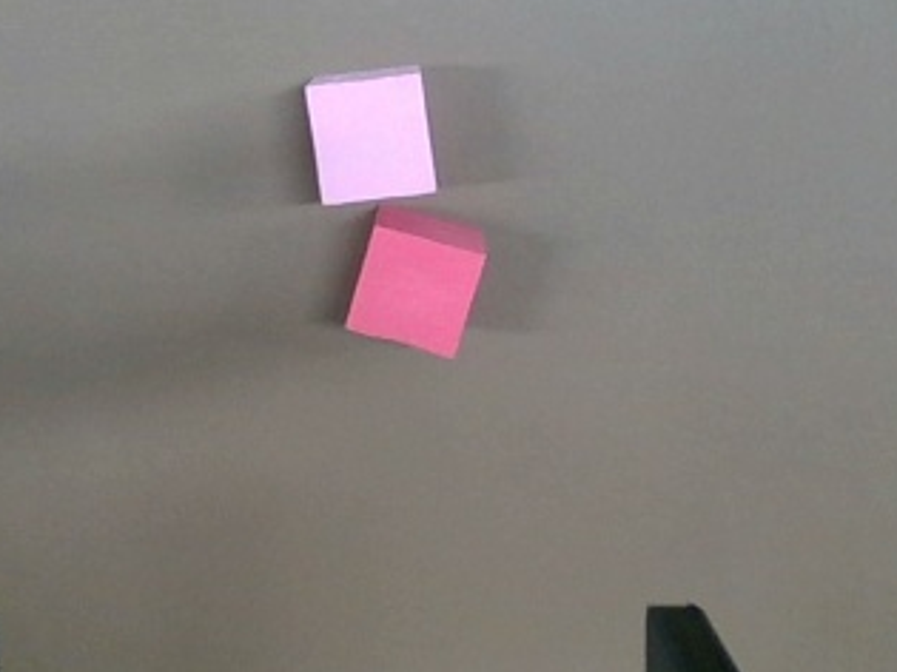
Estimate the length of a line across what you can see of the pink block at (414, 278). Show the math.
True span ≈ 5.9 cm
Edges: (365, 265), (475, 296)
Span in pixels = √((475 - 365)² + (296 - 265)²) = 114 px
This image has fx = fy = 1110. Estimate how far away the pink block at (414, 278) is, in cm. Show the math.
Depth = focal length · true span / span in pixels = 1110 · 5.9 / 114 = 57.4 cm
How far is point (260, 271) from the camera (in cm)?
63.7
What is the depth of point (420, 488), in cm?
66.5
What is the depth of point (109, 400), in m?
0.659
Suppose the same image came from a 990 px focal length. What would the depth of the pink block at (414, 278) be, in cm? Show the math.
Depth = focal length · true span / span in pixels = 990 · 5.9 / 114 = 51.2 cm
